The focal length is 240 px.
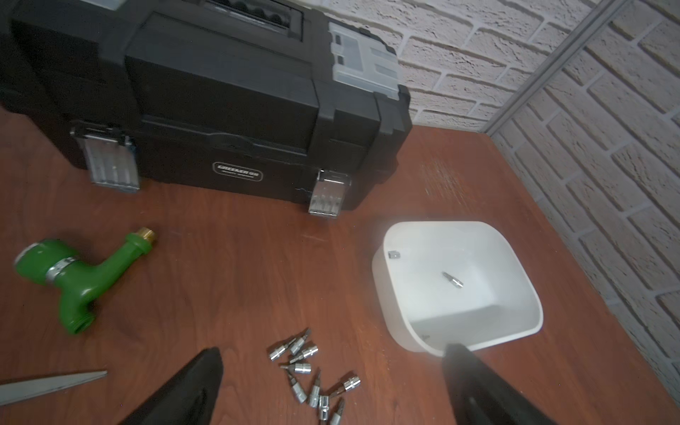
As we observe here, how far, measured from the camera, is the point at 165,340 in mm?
248

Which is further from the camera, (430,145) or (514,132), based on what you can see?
(514,132)

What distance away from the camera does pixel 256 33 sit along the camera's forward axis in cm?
24.8

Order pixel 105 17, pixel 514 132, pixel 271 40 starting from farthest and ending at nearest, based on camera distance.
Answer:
pixel 514 132, pixel 271 40, pixel 105 17

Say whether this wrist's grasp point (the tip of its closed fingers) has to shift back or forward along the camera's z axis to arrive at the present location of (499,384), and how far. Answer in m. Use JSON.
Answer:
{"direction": "back", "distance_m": 0.026}

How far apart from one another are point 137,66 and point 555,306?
2.279ft

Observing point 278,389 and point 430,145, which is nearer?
point 278,389

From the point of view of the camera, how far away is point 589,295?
1.631ft

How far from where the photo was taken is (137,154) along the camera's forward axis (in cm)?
26.9

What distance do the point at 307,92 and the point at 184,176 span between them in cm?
19.7

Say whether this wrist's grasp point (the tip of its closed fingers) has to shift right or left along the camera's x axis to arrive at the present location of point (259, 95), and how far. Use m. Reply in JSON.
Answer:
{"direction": "left", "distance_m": 0.073}

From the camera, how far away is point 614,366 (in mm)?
426

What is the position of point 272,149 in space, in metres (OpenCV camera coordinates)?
(-0.072, -0.074, 0.272)

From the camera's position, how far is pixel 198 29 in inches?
8.79

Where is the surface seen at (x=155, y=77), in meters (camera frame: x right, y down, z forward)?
(-0.158, -0.117, 0.210)

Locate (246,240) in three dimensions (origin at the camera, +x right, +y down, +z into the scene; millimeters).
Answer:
(-121, 27, 328)

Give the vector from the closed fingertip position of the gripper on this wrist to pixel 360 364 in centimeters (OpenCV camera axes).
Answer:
(3.1, 11.9, 20.2)

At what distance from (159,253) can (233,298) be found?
0.335 feet

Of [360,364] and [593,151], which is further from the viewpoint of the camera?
[593,151]

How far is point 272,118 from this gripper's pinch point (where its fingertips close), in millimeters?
224

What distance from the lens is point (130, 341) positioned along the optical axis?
239mm

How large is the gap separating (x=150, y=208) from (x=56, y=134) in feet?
0.34

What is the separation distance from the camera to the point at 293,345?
0.28m

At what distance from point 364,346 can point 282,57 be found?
329 mm

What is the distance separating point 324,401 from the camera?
26.1 cm

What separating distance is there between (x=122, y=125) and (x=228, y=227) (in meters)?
0.15

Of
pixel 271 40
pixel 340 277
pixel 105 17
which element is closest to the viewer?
pixel 105 17
